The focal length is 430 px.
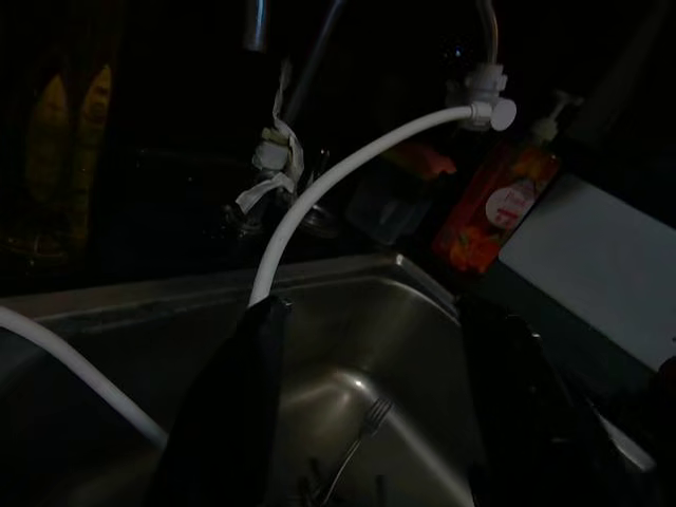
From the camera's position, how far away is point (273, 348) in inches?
3.70

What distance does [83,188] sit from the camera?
29.8 centimetres

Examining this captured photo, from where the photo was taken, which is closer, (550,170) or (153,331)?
(153,331)

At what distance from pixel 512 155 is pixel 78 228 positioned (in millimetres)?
523

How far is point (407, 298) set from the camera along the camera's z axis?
61.2 centimetres

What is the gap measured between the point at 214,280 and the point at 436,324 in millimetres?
334

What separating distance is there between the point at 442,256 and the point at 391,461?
306 mm

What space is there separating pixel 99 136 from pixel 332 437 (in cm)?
47.5

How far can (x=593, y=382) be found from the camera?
0.555 meters

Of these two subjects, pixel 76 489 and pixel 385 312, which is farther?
pixel 385 312

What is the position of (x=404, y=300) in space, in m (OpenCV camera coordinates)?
(0.092, 0.073, 0.612)

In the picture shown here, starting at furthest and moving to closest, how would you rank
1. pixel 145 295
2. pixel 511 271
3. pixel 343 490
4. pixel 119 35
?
1. pixel 511 271
2. pixel 343 490
3. pixel 145 295
4. pixel 119 35

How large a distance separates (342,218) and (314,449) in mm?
316

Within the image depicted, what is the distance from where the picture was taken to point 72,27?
0.771 ft

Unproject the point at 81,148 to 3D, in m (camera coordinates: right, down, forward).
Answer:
(-0.167, -0.065, 0.278)

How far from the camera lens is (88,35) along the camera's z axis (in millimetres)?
241

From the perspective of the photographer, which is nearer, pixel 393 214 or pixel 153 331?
pixel 153 331

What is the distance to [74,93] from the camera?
0.837ft

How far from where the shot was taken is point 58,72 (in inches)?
9.63

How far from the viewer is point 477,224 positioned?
0.635 m

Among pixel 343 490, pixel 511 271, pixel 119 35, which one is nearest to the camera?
pixel 119 35

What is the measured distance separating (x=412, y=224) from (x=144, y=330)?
42.0 cm

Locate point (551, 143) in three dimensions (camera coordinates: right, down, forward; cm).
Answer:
(32.8, -16.3, 65.9)
